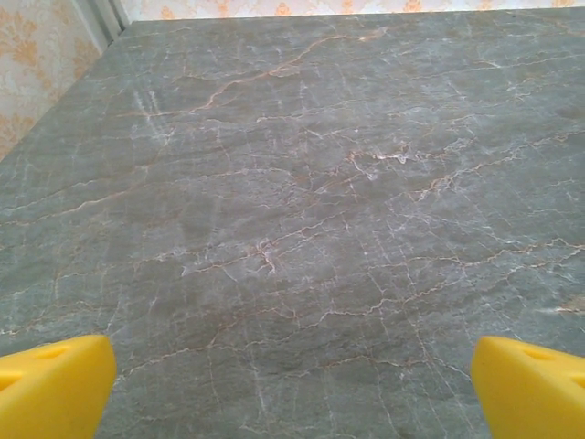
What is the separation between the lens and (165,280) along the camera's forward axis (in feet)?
0.633

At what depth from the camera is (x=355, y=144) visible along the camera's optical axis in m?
0.245

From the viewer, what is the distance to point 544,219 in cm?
19.3

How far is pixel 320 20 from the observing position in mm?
368

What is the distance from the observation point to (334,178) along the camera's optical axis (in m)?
0.227

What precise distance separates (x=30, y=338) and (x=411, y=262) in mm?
198

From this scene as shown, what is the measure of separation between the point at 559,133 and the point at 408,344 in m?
0.181

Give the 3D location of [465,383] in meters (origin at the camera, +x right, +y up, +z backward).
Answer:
(0.074, -0.068, -0.147)

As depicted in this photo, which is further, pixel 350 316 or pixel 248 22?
pixel 248 22

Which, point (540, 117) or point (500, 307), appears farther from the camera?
point (540, 117)

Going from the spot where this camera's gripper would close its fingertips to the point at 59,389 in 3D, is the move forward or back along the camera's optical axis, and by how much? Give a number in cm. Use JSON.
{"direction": "back", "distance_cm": 2.0}

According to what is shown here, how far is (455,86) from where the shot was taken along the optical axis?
0.903 feet

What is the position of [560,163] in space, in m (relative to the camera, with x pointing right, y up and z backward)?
(0.165, 0.035, -0.216)

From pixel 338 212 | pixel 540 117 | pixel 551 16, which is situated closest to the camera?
pixel 338 212

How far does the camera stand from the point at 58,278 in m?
0.201

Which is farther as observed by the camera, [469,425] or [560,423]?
[469,425]

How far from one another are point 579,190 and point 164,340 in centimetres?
23.9

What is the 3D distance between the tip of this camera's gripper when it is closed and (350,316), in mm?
82

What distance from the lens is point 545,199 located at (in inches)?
7.90

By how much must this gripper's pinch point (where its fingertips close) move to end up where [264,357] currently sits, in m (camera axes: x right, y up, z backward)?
(-0.012, -0.027, -0.069)

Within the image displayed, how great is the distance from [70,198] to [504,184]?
276mm

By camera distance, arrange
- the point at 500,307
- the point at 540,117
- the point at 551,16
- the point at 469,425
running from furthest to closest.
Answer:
the point at 551,16 > the point at 540,117 > the point at 500,307 > the point at 469,425

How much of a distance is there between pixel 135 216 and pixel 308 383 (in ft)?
0.476

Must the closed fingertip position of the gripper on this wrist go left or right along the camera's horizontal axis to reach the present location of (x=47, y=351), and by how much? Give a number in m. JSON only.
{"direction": "left", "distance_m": 0.056}

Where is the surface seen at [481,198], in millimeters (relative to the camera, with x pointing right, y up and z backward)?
(111, 12, -206)

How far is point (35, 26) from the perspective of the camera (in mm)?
359

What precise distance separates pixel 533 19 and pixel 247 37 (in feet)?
0.882
